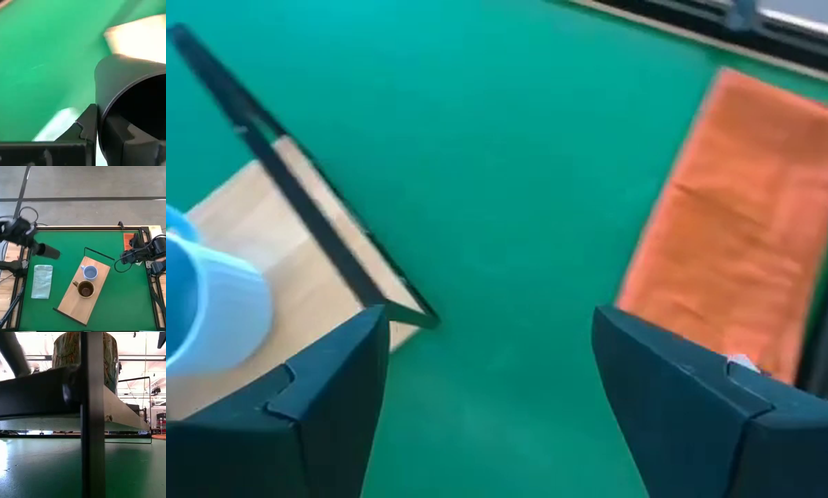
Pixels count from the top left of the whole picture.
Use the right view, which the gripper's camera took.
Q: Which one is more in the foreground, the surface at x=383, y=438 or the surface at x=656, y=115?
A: the surface at x=383, y=438
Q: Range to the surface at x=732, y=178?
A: 39.2 cm
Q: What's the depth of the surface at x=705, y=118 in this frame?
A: 40.1 cm
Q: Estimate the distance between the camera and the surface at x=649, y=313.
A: 36.5 cm
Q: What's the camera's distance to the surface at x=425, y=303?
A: 37.8 cm
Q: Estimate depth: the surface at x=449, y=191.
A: 40.6 cm
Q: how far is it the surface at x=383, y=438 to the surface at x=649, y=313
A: 23.7 cm
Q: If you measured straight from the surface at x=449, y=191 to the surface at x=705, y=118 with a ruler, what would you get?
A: 23.2 cm
